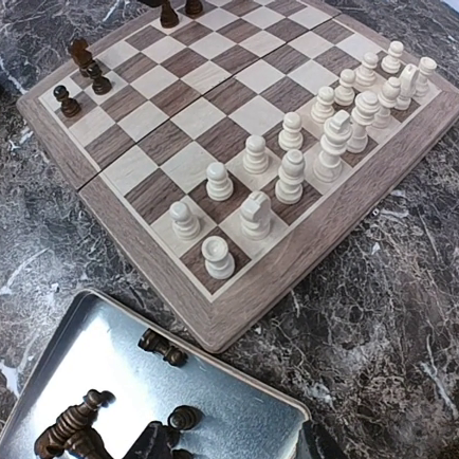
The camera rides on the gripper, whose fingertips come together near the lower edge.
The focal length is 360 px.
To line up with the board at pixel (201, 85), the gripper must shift left.
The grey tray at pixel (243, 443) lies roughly 12.0 centimetres from the fingertips.
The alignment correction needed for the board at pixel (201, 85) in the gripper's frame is 2.5 centimetres left and 9.4 centimetres up.
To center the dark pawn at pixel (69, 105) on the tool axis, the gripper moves 13.0 centimetres left and 8.6 centimetres up.
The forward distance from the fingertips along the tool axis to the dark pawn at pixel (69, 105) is 21.4 centimetres.
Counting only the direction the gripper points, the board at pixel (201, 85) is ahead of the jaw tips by 22.6 centimetres.
